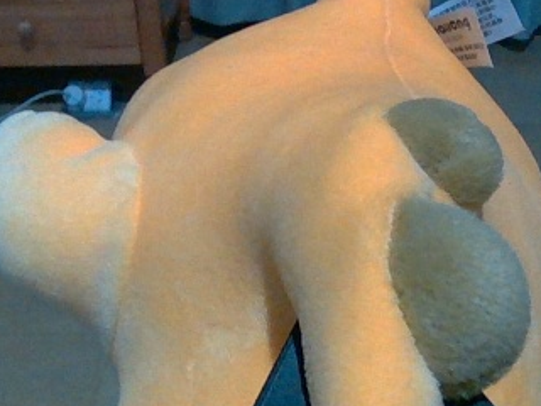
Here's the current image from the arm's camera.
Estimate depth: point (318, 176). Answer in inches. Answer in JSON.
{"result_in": 3.3}
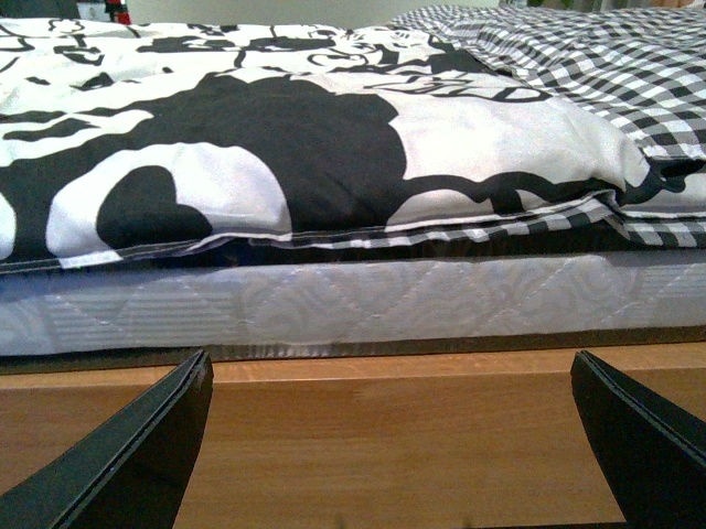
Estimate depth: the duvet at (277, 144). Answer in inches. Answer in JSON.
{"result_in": 9.1}
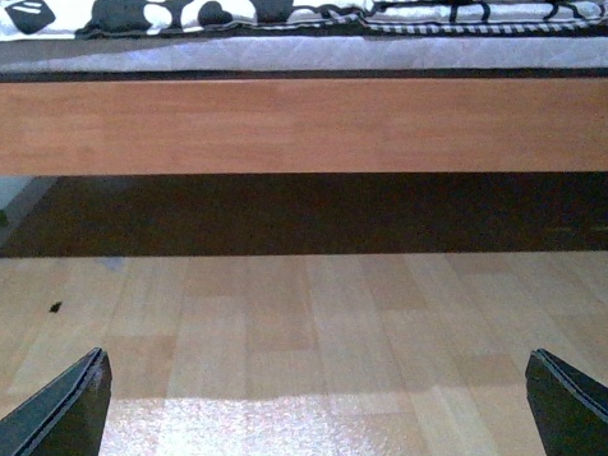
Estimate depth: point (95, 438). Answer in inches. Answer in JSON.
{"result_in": 3.5}
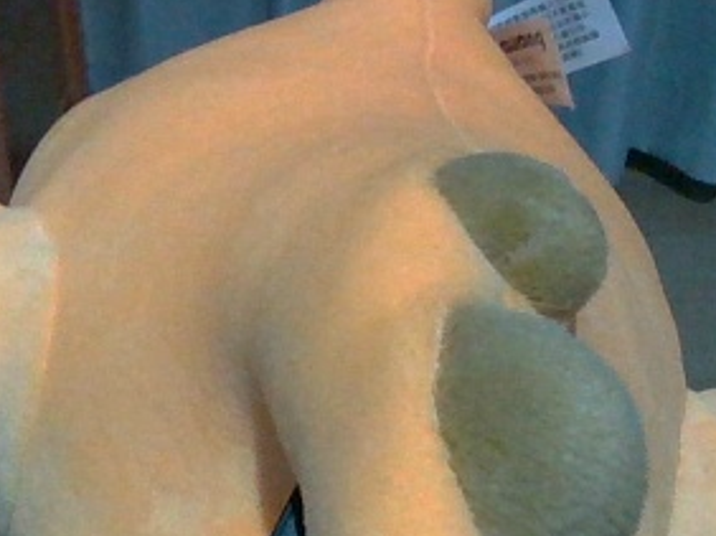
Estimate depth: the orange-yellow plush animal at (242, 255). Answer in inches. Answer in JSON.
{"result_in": 4.4}
